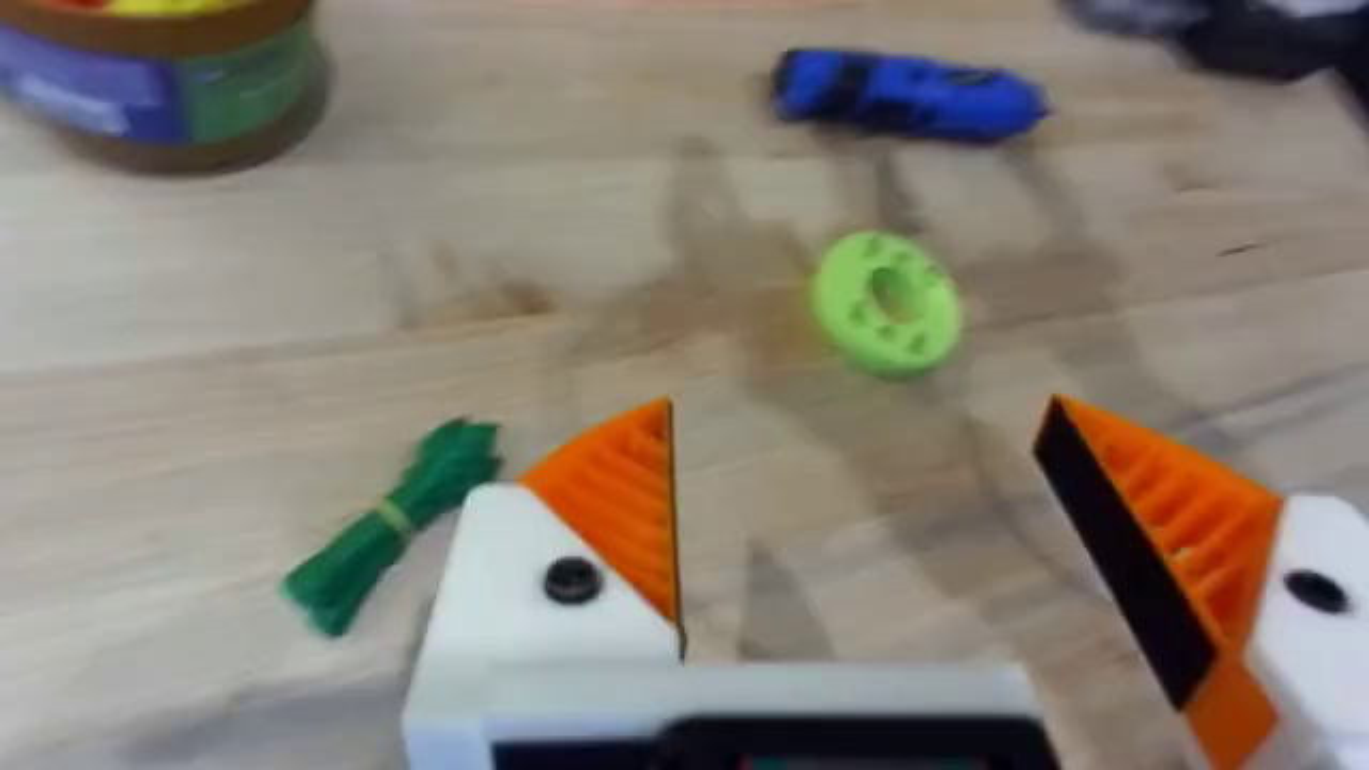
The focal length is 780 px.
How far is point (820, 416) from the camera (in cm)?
41.1
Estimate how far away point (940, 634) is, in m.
0.386
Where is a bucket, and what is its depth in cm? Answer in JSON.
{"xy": [174, 95], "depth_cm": 29.5}
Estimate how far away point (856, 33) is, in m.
0.562
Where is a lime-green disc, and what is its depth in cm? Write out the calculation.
Pixel: (886, 300)
Endpoints: (831, 249), (942, 361)
Size in the image = sqrt((942 - 831)^2 + (361 - 249)^2) = 158 px
Real size ≈ 8.8 cm
Distance from the camera = focal length * real size / size in the image = 780 * 8.8 / 158 = 43.4 cm
